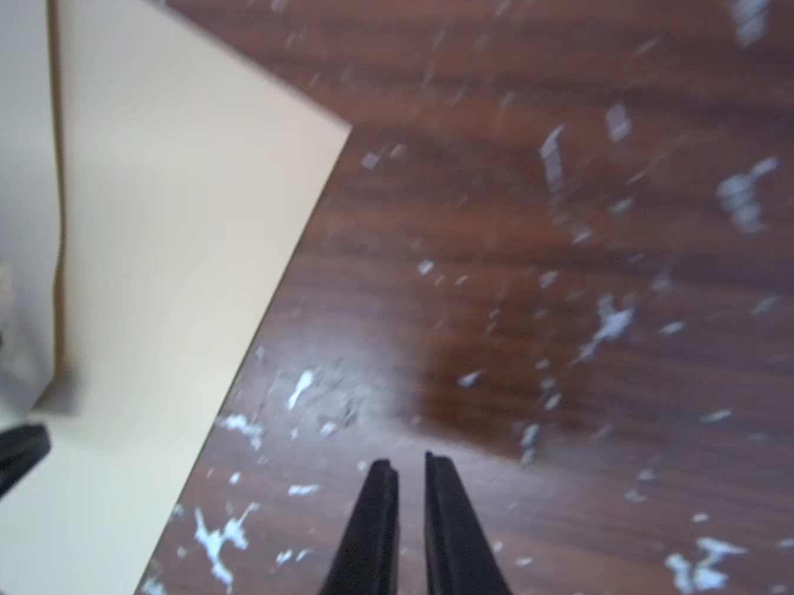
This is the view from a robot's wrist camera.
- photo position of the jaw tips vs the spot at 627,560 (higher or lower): Higher.
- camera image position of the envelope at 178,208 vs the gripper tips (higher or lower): Higher.
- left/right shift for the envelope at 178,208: Left by 7cm.
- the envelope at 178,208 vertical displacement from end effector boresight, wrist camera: Up by 4cm.
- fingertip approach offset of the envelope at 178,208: 6cm.
